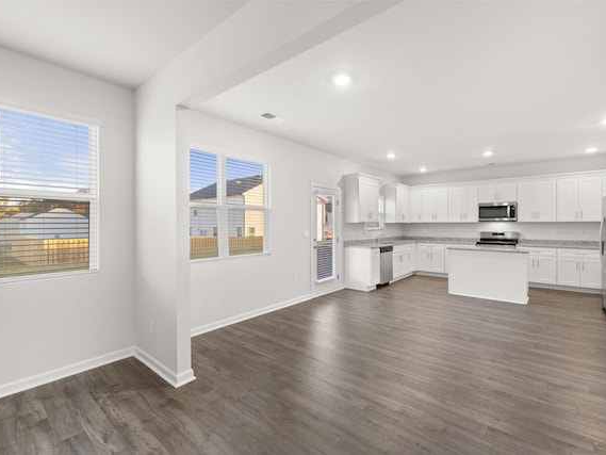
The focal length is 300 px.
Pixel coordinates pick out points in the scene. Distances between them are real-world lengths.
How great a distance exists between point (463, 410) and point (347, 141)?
4.13 m

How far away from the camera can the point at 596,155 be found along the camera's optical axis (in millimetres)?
6096

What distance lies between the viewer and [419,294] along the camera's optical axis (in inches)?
234

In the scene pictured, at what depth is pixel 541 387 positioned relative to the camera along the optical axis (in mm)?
2532

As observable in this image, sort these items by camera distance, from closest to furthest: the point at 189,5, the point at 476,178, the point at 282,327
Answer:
the point at 189,5 → the point at 282,327 → the point at 476,178

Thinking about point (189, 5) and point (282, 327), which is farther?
point (282, 327)

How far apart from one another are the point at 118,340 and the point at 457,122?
4.92m

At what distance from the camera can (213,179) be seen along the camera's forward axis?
4.05 meters

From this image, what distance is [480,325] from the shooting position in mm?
4107

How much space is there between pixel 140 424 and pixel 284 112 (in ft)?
11.3

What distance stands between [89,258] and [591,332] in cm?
596

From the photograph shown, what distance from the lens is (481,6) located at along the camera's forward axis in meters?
1.94

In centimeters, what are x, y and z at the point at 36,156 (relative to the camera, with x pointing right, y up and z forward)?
(-235, 63, 273)

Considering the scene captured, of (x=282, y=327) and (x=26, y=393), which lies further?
(x=282, y=327)

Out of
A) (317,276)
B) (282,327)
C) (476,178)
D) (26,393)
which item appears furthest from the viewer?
(476,178)

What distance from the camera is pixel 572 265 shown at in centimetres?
607

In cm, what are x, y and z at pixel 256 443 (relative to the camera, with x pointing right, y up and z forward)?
(-30, -140, 196)

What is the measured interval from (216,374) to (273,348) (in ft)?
2.39

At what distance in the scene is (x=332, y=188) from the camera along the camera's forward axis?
6077 millimetres

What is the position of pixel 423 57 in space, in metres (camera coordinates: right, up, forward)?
(1.02, 1.44, 2.53)

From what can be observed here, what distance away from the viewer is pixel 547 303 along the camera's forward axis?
17.3 feet

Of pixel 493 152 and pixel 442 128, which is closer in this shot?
pixel 442 128

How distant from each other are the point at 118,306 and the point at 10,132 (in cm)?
181
